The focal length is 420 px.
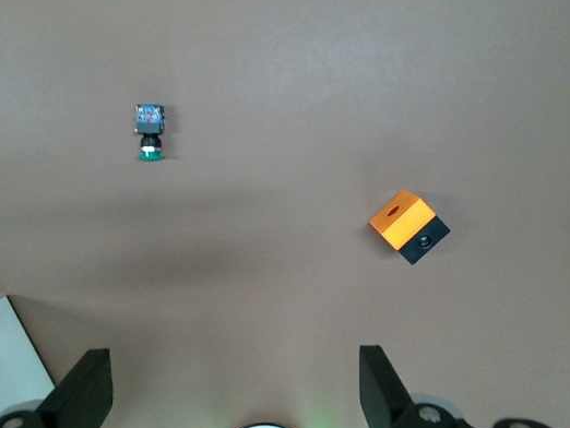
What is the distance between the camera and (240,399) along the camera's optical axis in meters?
0.719

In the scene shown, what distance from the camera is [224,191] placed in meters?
0.636

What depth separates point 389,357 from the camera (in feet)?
2.333

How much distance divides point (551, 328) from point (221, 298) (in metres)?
0.538

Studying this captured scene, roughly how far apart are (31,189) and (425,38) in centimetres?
62.4

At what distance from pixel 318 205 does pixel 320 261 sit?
0.293ft

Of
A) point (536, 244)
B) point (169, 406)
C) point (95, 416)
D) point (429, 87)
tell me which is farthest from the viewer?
point (169, 406)

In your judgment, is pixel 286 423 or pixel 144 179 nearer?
pixel 144 179

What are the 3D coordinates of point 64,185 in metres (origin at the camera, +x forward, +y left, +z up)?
(0.623, 0.335, 0.044)

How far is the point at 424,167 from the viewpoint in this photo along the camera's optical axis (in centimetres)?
64.0

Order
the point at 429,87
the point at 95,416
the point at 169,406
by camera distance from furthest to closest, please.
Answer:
the point at 169,406 > the point at 429,87 > the point at 95,416

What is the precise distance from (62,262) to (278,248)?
1.123 feet

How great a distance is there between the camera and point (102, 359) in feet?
0.465

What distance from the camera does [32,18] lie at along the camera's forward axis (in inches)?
22.34

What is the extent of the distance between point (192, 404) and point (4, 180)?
1.549 ft

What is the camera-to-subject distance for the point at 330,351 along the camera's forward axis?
0.704 metres

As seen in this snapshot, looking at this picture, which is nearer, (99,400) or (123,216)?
(99,400)

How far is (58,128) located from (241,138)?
27.3 centimetres

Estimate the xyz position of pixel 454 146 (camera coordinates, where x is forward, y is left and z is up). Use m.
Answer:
(0.634, -0.251, 0.100)

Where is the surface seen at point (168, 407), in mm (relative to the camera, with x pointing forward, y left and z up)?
(717, 198, -330)

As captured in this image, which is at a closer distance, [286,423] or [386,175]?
[386,175]

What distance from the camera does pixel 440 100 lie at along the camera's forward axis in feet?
2.029

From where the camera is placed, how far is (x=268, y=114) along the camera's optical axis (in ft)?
2.009
